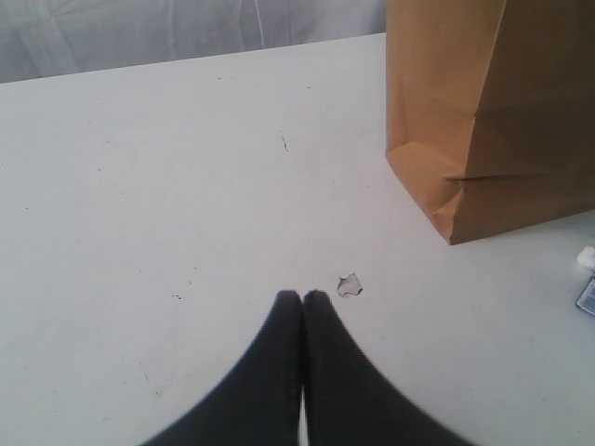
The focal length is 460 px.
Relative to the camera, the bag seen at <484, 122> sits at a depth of 316 millimetres.
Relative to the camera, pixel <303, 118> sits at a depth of 580 millimetres.
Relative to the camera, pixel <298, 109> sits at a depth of 596 millimetres.
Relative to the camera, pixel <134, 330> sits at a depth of 365 millimetres.
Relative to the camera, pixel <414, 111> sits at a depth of 396 millimetres.
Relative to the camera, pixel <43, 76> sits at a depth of 761 millimetres.
